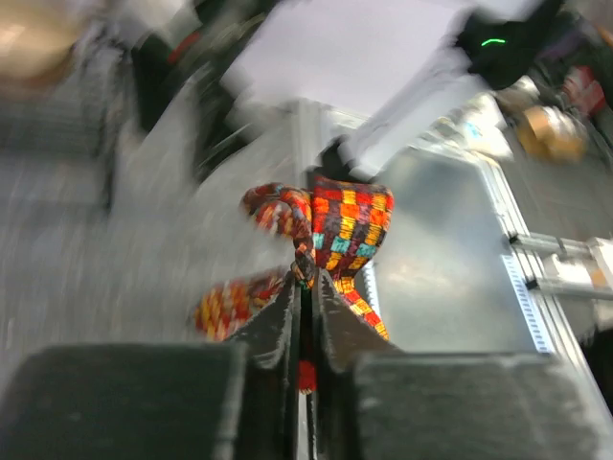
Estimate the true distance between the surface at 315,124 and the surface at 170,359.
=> As the crow flies, the surface at 315,124 to the surface at 170,359 is 82.5 centimetres.
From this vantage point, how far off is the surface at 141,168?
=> The surface at 141,168 sits 58.8 centimetres from the camera.
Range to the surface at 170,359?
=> The range from the camera to the surface at 170,359 is 3.4 centimetres.
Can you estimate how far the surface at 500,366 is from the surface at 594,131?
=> Measured point to point, the surface at 594,131 and the surface at 500,366 are 393.6 centimetres apart.
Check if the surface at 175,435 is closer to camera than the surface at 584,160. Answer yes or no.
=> Yes
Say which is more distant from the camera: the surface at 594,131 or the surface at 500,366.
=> Between the surface at 594,131 and the surface at 500,366, the greater distance from the camera belongs to the surface at 594,131.
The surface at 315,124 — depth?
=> The surface at 315,124 appears at a camera distance of 82.2 centimetres.
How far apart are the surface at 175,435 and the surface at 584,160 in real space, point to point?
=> The actual distance between the surface at 175,435 and the surface at 584,160 is close to 386.6 centimetres.
